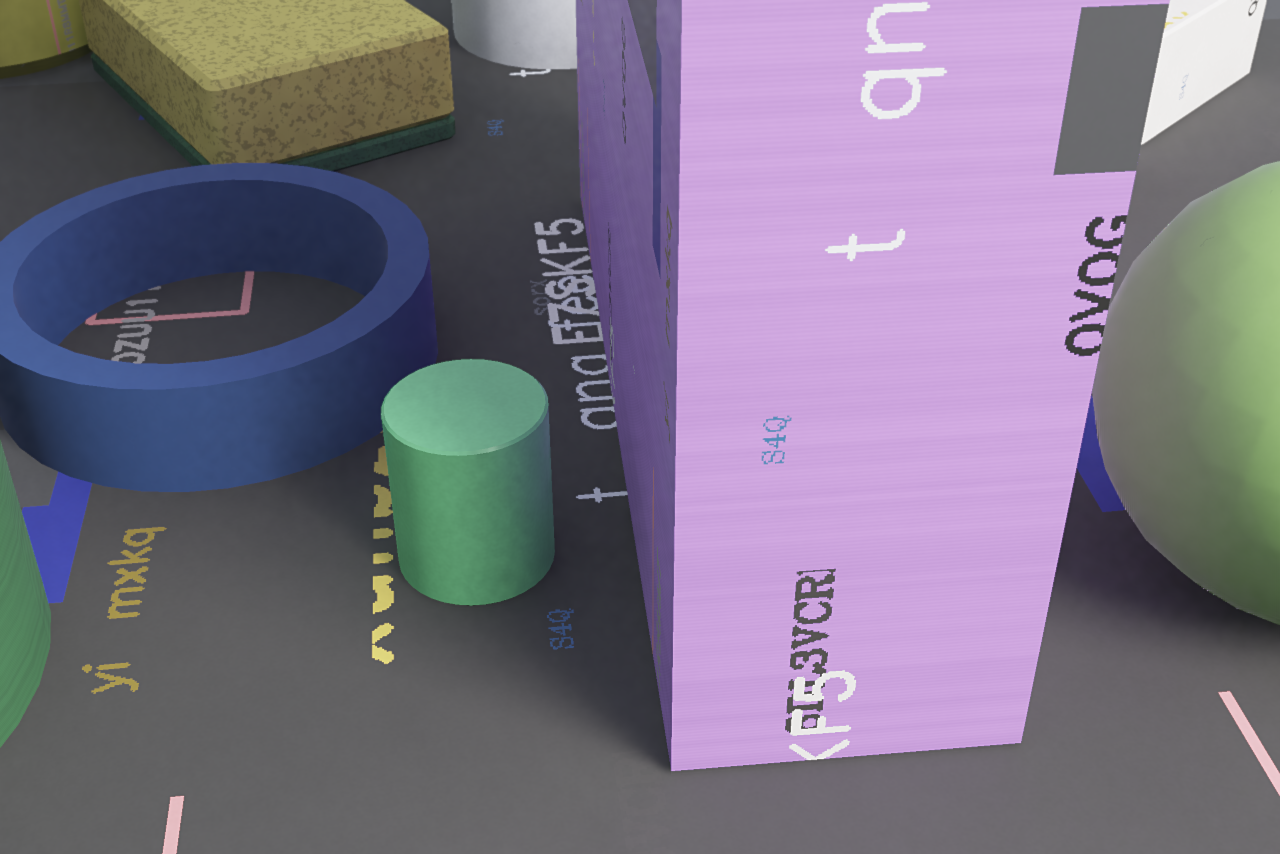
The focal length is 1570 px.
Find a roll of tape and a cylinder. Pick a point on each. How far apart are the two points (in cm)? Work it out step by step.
Roll of tape: pixel (223, 399), depth ≈ 29.3 cm
Cylinder: pixel (470, 480), depth ≈ 26.1 cm
Gap across the image ≈ 5.1 cm
Depth gap = 29.3 - 26.1 = 3.2 cm
Straight-line distance = √(gap across the image² + depth gap²) = √(5.1² + 3.2²) = 6.0 cm
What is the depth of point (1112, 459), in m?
0.265
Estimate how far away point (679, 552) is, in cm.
21.9
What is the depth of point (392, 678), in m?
0.263
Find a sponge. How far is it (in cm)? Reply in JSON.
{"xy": [278, 77], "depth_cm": 39.1}
